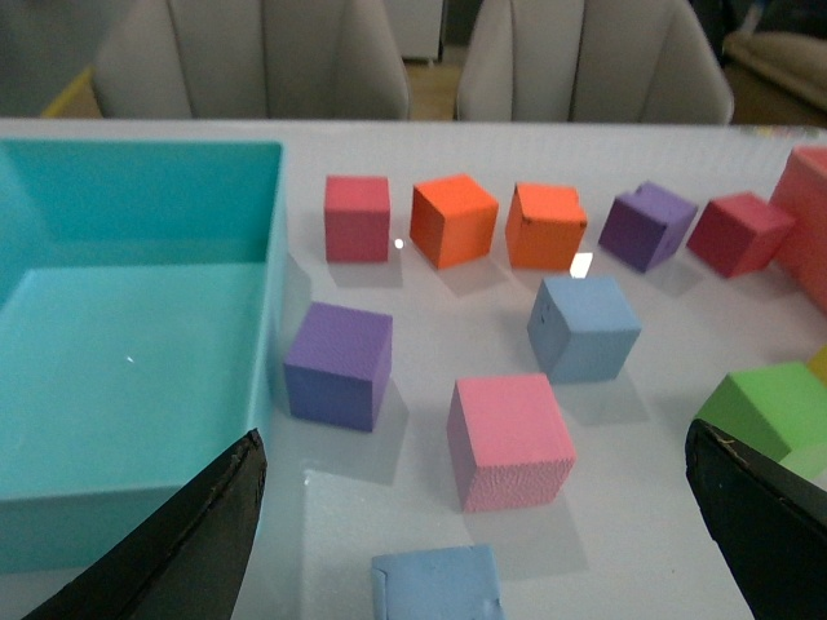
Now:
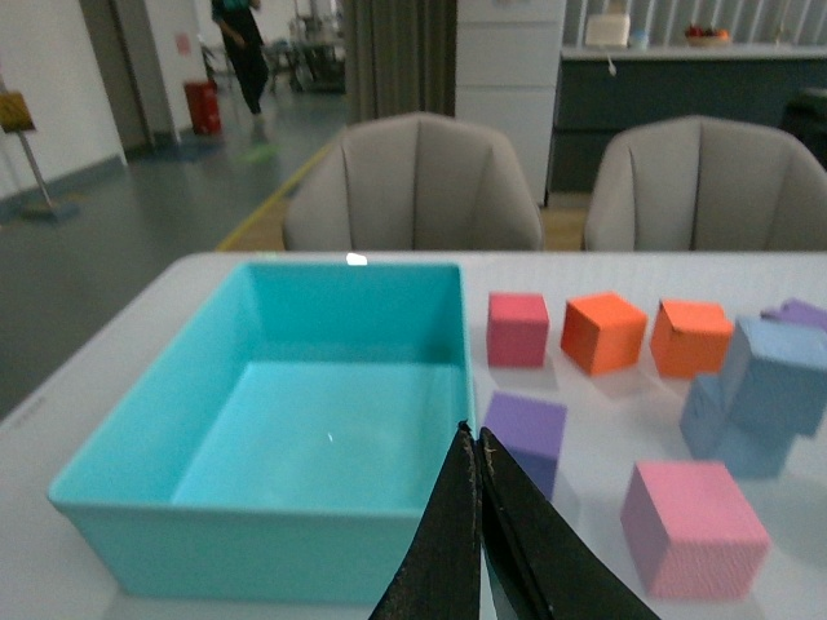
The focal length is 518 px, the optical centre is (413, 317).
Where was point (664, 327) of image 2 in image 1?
[516, 214]
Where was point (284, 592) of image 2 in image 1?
[44, 563]
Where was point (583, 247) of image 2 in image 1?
[454, 114]
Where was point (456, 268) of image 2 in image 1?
[280, 148]
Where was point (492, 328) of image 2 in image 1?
[329, 219]
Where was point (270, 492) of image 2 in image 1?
[48, 435]
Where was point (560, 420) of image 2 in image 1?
[382, 333]
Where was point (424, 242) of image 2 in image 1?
[280, 108]
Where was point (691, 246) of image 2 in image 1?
[570, 109]
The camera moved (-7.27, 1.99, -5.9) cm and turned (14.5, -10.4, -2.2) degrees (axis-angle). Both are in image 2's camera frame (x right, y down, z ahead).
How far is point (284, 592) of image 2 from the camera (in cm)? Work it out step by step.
Same point in image 1: (44, 563)
Lens distortion: small
Without the rotation = (44, 563) rotated by (-14.5, 10.4, 2.2) degrees = (115, 693)
Shift in x = 115 - 284 = -169 px
Pixels from centre = 115 - 413 = -298 px
Depth = (focal length * move right - pixels from centre * move ahead) / shift = (518 * (-7.27) - (-298) * (-5.9)) / (-169) = (-3765.86 - 1758.2) / (-169) = -5524.06 / (-169) = 32.7 cm
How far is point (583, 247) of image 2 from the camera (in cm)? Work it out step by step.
Same point in image 1: (454, 114)
Lens distortion: small
Without the rotation = (454, 114) rotated by (-14.5, 10.4, 2.2) degrees = (551, 254)
Shift in x = 551 - 583 = -32 px
Pixels from centre = 551 - 413 = 138 px
Depth = (focal length * move right - pixels from centre * move ahead) / shift = (518 * (-7.27) - 138 * (-5.9)) / (-32) = (-3765.86 - (-814.2)) / (-32) = -2951.66 / (-32) = 92.2 cm
